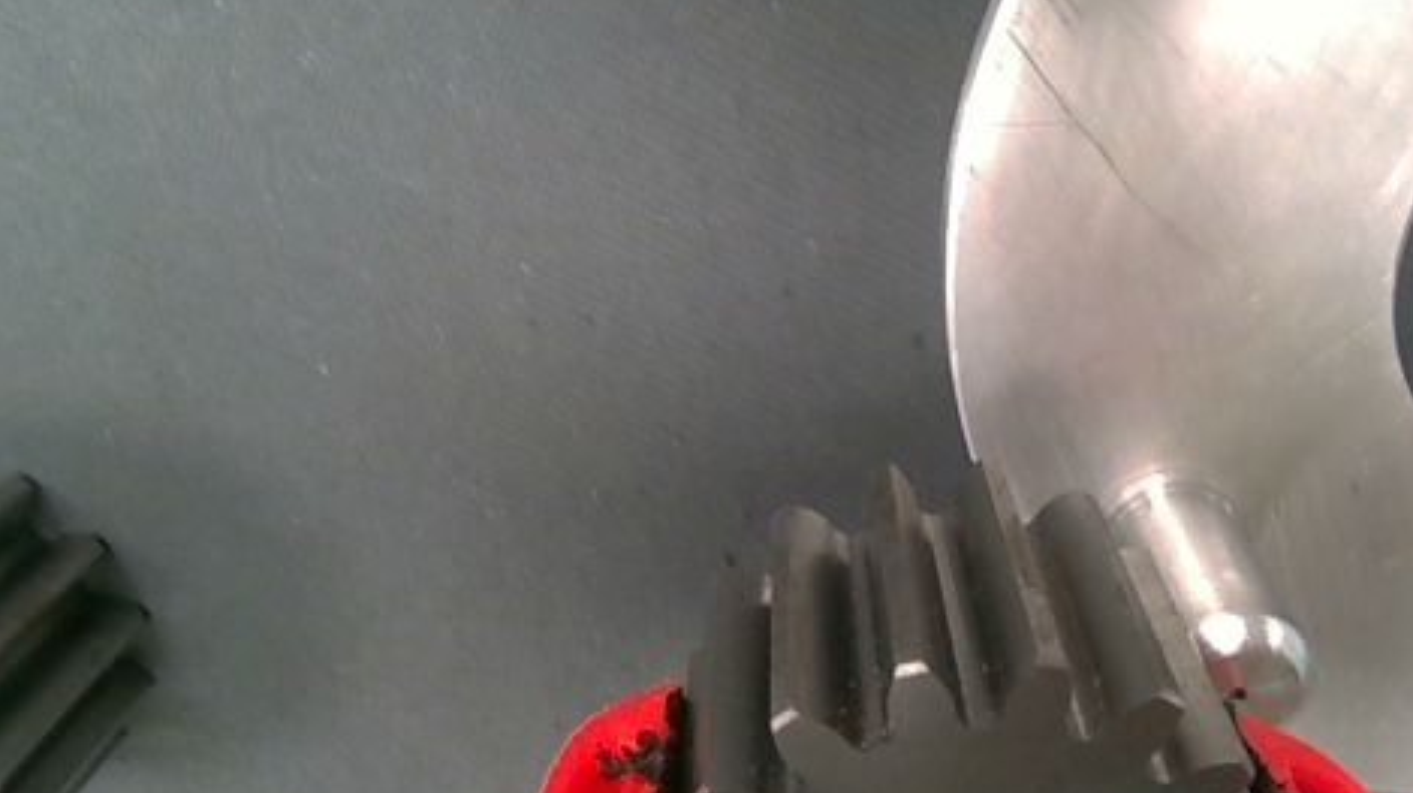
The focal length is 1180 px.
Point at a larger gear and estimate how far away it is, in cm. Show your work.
Location: (971, 761)
Opposite edges: (691, 768), (1248, 768)
Apparent size = 1248 − 691 = 557 px
Real size ≈ 3.7 cm
Distance from the camera = focal length × real size ÷ apparent size = 1180 × 3.7 ÷ 557 = 7.8 cm
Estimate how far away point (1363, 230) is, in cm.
11.4
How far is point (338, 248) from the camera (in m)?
0.120
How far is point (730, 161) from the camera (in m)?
0.116
